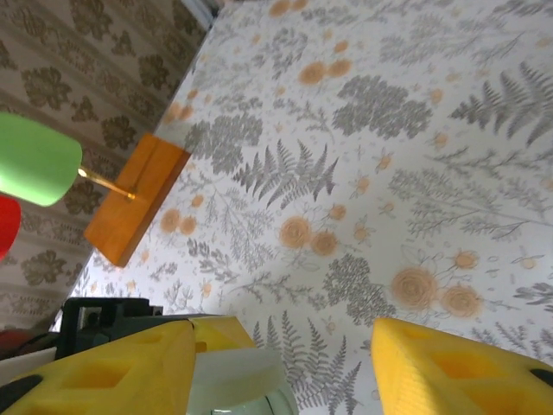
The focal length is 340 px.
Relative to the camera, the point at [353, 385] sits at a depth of 323 millimeters.
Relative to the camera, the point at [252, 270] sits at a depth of 421 millimeters.
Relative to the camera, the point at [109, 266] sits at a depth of 551 millimeters.
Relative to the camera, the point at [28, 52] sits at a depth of 508 millimeters.
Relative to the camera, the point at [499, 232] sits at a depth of 310 millimeters.
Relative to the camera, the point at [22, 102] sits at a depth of 518 millimeters.
